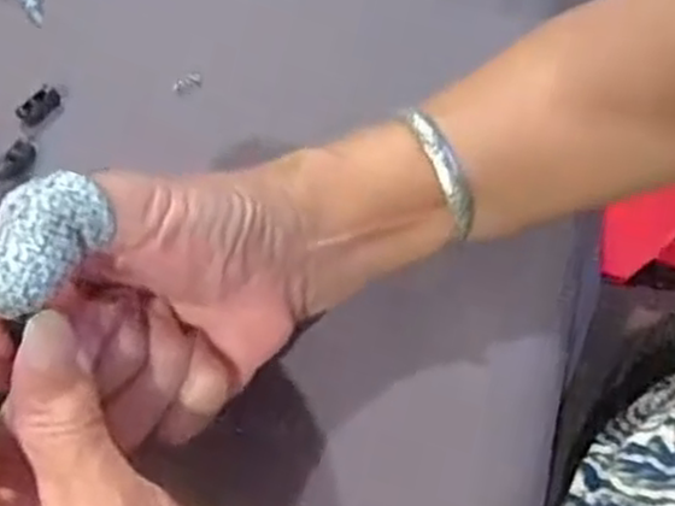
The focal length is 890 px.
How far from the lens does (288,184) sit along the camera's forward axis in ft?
0.966

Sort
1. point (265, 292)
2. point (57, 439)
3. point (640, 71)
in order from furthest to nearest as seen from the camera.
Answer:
point (640, 71), point (265, 292), point (57, 439)

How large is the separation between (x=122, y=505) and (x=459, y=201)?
15.4 cm

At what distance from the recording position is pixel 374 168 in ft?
0.995

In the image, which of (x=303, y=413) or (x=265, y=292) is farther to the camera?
(x=303, y=413)

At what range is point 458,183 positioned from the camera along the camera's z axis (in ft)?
1.016

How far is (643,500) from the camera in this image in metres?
0.342

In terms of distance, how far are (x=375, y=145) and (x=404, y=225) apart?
0.030 metres

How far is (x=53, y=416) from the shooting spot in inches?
8.99

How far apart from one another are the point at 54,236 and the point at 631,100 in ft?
0.675

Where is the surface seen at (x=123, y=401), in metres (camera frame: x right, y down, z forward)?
(-0.064, 0.044, 0.265)

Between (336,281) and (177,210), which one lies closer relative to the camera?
(177,210)

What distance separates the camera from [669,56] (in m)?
0.313

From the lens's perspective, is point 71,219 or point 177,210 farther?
point 177,210

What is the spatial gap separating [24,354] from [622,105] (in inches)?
8.56

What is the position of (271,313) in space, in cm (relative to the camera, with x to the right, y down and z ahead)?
(-2.1, 2.0, 28.9)

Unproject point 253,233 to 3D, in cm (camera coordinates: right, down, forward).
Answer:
(-2.6, -0.6, 27.3)

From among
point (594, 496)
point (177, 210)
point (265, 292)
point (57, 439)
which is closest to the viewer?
point (57, 439)

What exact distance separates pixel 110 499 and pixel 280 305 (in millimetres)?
89

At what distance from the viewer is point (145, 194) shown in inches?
9.69

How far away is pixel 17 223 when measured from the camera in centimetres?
22.2

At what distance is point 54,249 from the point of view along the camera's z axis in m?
0.224

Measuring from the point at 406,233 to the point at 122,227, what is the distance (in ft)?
0.352
